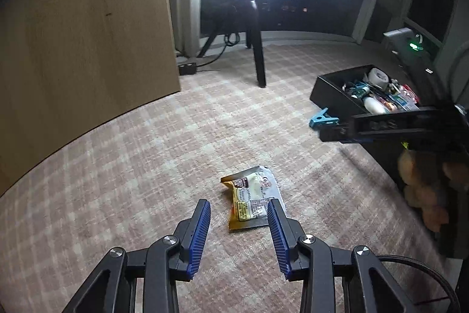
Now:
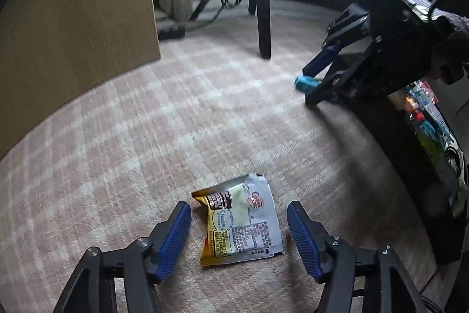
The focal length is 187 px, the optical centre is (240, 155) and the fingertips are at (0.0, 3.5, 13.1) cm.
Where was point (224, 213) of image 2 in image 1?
[244, 191]
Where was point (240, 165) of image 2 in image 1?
[248, 162]
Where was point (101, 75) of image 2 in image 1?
[135, 102]
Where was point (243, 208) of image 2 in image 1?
[257, 187]
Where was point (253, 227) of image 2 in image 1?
[265, 200]
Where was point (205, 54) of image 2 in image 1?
[215, 86]
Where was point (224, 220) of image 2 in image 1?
[244, 195]
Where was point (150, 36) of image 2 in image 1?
[172, 72]
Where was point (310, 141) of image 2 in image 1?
[299, 144]
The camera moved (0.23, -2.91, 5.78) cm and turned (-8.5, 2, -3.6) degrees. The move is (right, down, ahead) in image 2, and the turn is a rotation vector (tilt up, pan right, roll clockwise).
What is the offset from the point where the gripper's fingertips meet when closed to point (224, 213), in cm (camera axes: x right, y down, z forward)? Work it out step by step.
Match in image 1: (244, 191)
Lens distortion: small
With the camera's turn undone = (244, 191) rotated by (8.5, -2, 3.6) degrees = (236, 163)
Parallax in y = 163 - 213 = -50 px
Pixels from centre = 163 - 155 = 8 px
Depth = (focal length * move down - pixels from centre * move ahead) / parallax = (187 * (-2.91) - 8 * 5.78) / (-50) = (-544.17 - 46.24) / (-50) = -590.41 / (-50) = 11.8 cm
Right of the camera = (x - centre x) * depth / focal length = (224 - 240) * 11.8 / 187 = -1.0 cm
Down from the camera = (y - centre y) * depth / focal length = (213 - 155) * 11.8 / 187 = 3.7 cm
Offset = (right, down, depth) - fingertips = (-1.0, 3.7, 11.8) - (0.0, 3.5, 13.1) = (-1.0, 0.2, -1.3) cm
Is that point where the fingertips would close? yes
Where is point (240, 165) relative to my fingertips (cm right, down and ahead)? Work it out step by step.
Match in image 1: (248, 162)
Lens distortion: small
With the camera's turn undone = (248, 162) rotated by (8.5, -2, 3.6) degrees = (242, 134)
Parallax in y = 134 - 165 = -31 px
Pixels from centre = 134 - 155 = -21 px
Depth = (focal length * move down - pixels from centre * move ahead) / parallax = (187 * (-2.91) - (-21) * 5.78) / (-31) = (-544.17 - (-121.38)) / (-31) = -422.79 / (-31) = 13.6 cm
Right of the camera = (x - centre x) * depth / focal length = (240 - 240) * 13.6 / 187 = 0.0 cm
Down from the camera = (y - centre y) * depth / focal length = (165 - 155) * 13.6 / 187 = 0.7 cm
Offset = (right, down, depth) - fingertips = (0.0, 0.7, 13.6) - (0.0, 3.5, 13.1) = (0.0, -2.8, 0.5) cm
Is that point where the fingertips would close? no
